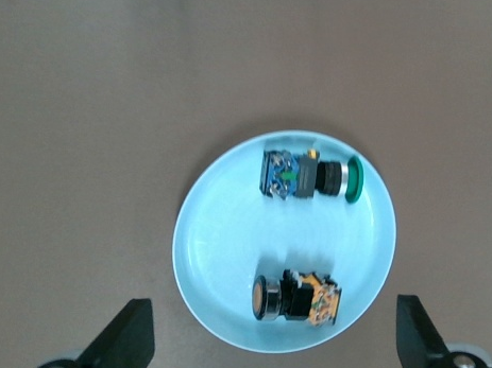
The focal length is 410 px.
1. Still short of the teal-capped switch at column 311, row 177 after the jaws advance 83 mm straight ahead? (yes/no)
Yes
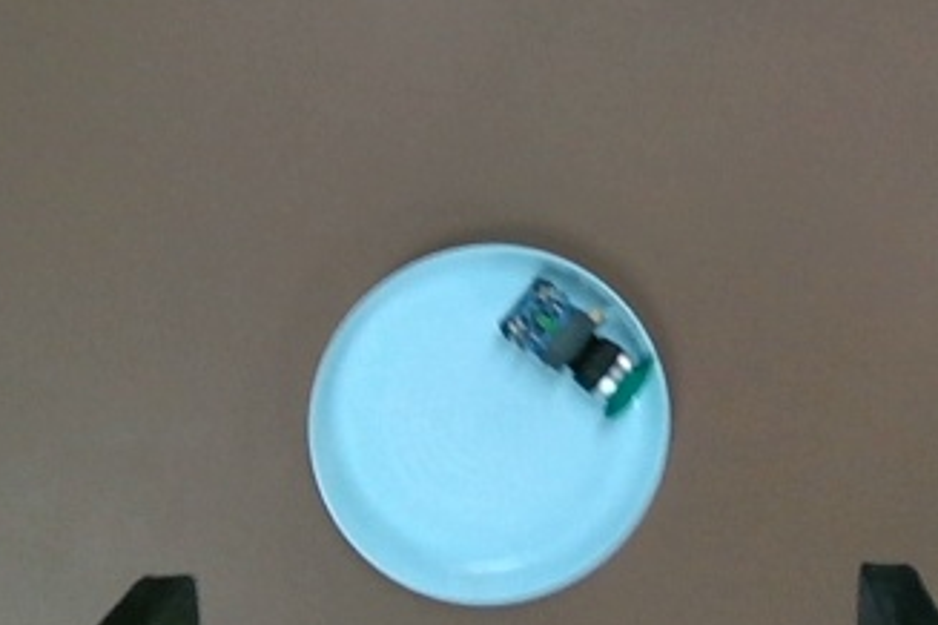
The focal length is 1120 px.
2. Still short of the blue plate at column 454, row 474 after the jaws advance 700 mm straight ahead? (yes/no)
No
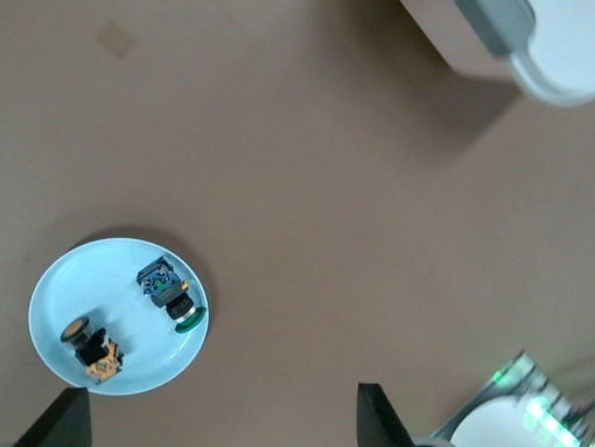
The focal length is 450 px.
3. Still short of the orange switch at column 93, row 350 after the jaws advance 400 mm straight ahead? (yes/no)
No
